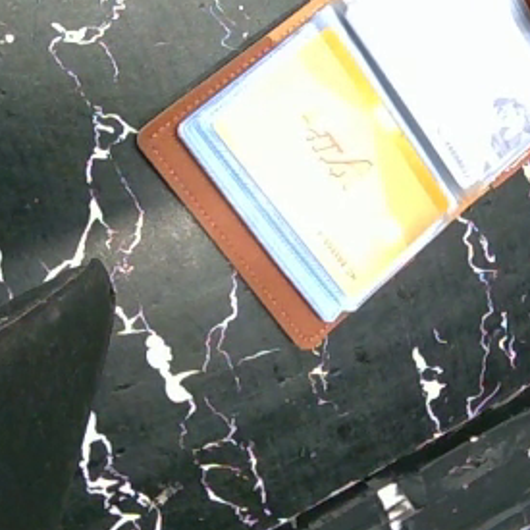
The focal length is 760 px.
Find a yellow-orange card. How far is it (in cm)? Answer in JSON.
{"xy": [326, 172], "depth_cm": 27.0}
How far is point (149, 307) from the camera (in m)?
0.27
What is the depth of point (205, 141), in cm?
25.2
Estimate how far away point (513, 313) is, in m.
0.33
